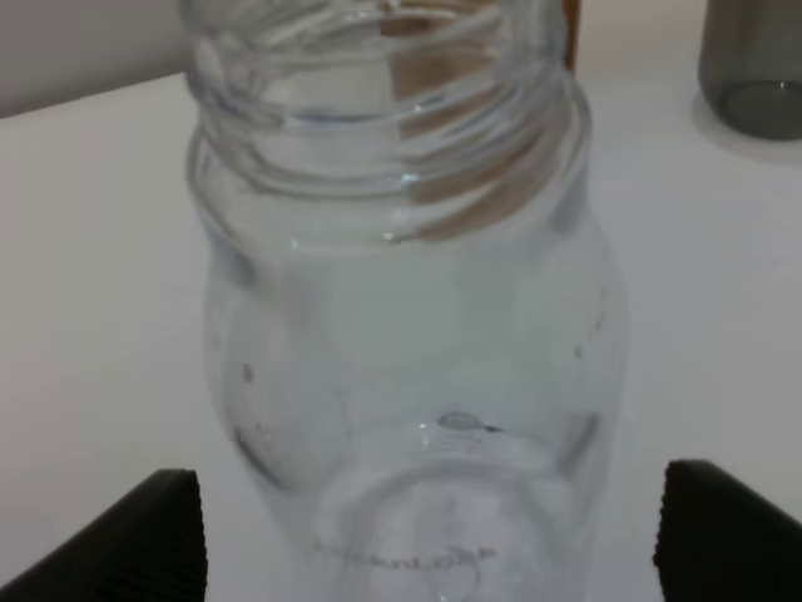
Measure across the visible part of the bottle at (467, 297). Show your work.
Actual size ≈ 14.1 cm
Endpoints: (207, 306), (623, 293)
Size in the image = √((623 - 207)² + (306 - 293)²) = 416 px
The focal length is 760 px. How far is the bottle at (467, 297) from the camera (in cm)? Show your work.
Distance from the camera = focal length × actual size / size in the image = 760 × 14.1 / 416 = 25.8 cm
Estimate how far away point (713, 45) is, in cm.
30.4
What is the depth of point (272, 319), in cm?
25.8
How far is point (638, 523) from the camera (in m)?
0.189
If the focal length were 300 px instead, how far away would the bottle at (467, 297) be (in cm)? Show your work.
Distance from the camera = focal length × actual size / size in the image = 300 × 14.1 / 416 = 10.2 cm
